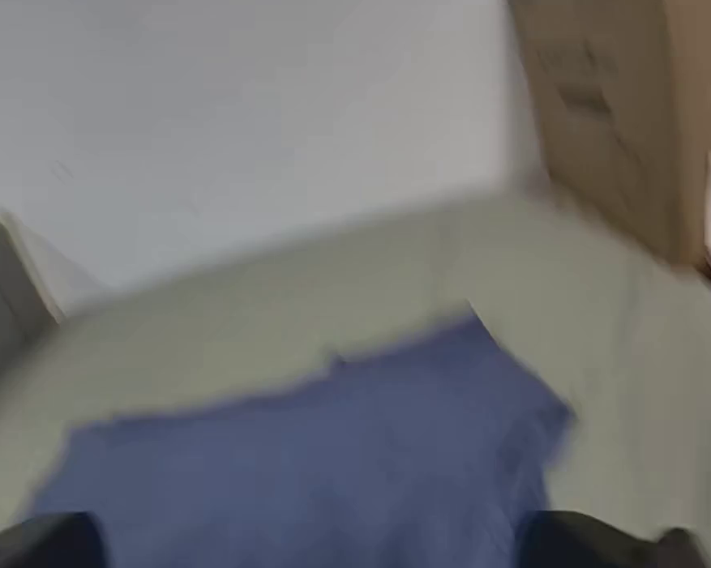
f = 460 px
the surface at (146, 480) distance to camera: 49.4 cm
the surface at (40, 207) distance to camera: 115.1 cm
the surface at (327, 304) distance to camera: 80.5 cm
